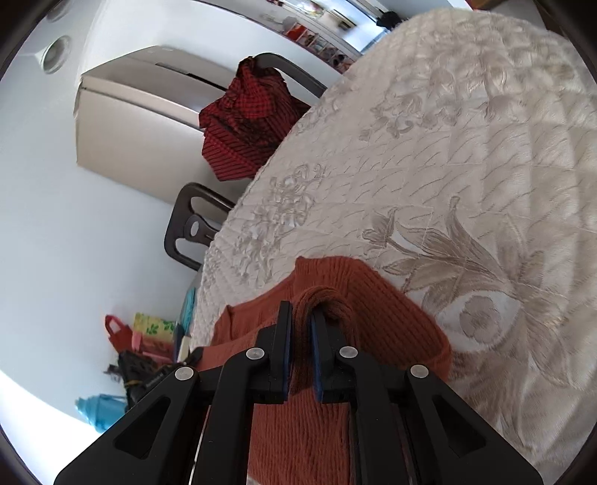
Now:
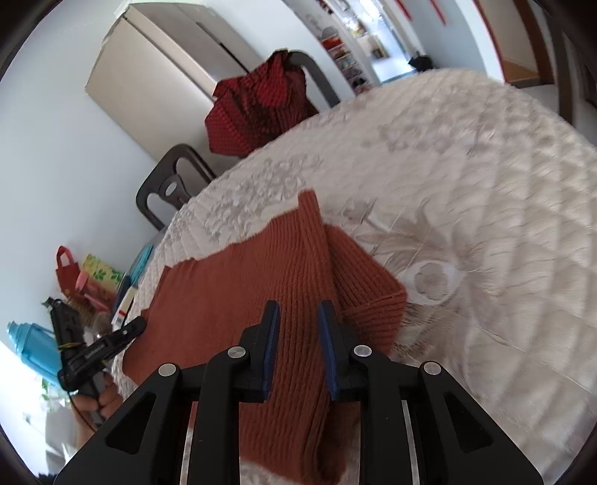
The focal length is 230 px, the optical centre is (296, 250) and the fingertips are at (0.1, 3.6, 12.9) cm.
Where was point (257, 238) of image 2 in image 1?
[285, 283]
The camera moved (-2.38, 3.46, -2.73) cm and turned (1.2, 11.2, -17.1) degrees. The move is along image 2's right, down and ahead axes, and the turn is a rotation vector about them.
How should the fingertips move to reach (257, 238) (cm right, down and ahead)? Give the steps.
Same point in image 1: (285, 283)
Lens distortion: small
Corrected for the turn = (285, 283) rotated by (-1.2, -11.2, 17.1) degrees = (229, 277)
Parallax in y = 277 - 238 = 39 px
Pixels from centre = 277 - 250 = 27 px
Depth = (focal length · move down - pixels from centre · move ahead) / parallax = (230 · 3.46 - 27 · (-2.73)) / 39 = (795.8 - (-73.71)) / 39 = 869.51 / 39 = 22.3 cm
Right of the camera = (x - centre x) · depth / focal length = (257 - 296) · 22.3 / 230 = -3.8 cm
Down from the camera = (y - centre y) · depth / focal length = (238 - 250) · 22.3 / 230 = -1.2 cm
From the fingertips = (right, down, depth) - fingertips = (-3.8, -1.2, 22.3) - (0.1, 3.6, 12.9) = (-3.9, -4.8, 9.4) cm
If I closed now, would that point be between the fingertips? no
